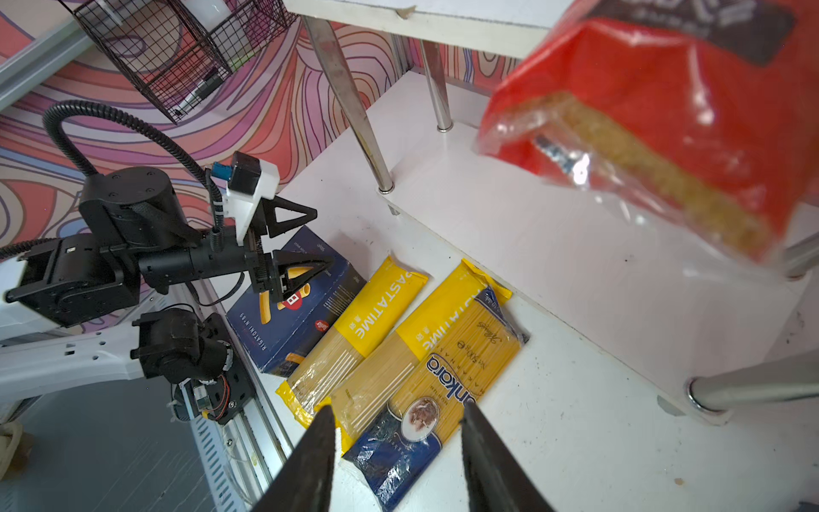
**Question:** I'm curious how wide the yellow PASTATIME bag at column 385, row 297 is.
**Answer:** ~73 millimeters.

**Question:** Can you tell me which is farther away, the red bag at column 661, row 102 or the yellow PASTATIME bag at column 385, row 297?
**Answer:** The yellow PASTATIME bag.

